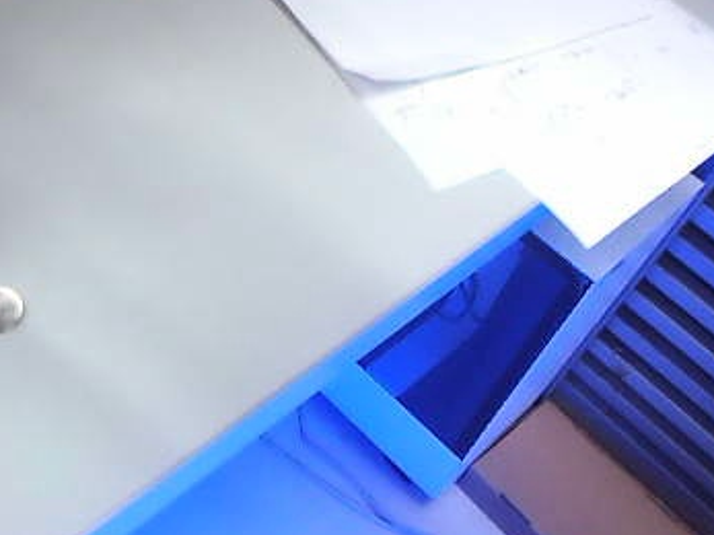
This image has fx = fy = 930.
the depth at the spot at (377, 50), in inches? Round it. 18
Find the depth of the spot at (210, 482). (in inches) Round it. 44
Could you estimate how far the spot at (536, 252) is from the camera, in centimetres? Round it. 90
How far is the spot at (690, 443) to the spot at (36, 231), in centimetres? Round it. 101
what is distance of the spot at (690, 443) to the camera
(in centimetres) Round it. 117
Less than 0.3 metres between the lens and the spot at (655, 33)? no
